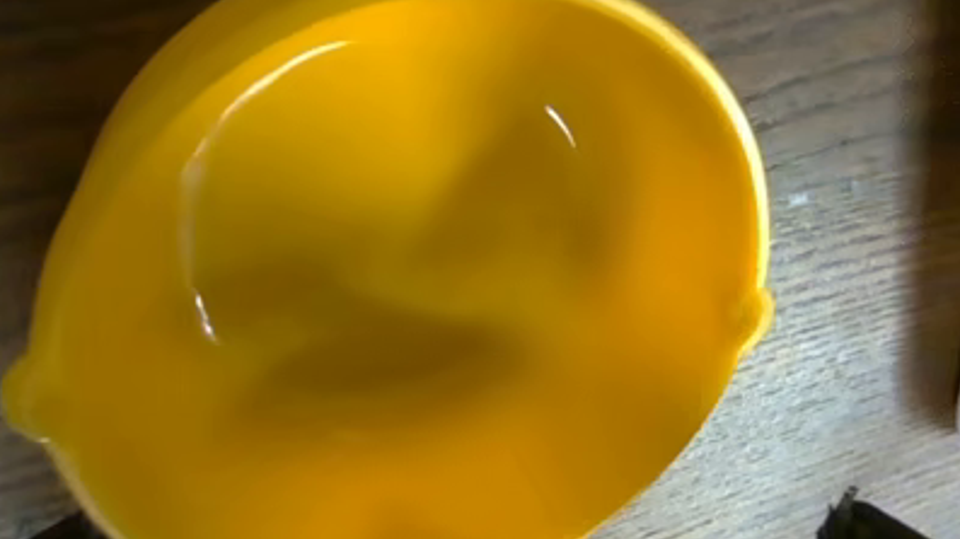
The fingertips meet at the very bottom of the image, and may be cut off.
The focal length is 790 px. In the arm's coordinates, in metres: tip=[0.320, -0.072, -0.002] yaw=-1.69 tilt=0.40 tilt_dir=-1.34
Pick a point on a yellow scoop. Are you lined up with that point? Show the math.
Yellow scoop: pixel (405, 308)
Where the gripper would land: (498, 537)
Gap right in the image ≈ -0.007 m
Gap up in the image ≈ 0.026 m
Image right, in the arm's axes = (cos(yaw), sin(yaw)) = (cos(-1.69), sin(-1.69)) = (-0.119, -0.993)
Image up, in the arm's axes = (-sin(yaw), cos(yaw)) = (0.993, -0.119)
Move = gap right × image right + gap up × image up = -0.007 × (-0.119, -0.993) + 0.026 × (0.993, -0.119) = (0.027, 0.004) m
Target = tip + move = (0.320, -0.072) + (0.027, 0.004) = (0.347, -0.068) m
Length of the move = √(0.027² + 0.004²) = 0.027 m
Lined up (within 0.02 m)? 0.027 ≥ 0.02, so no
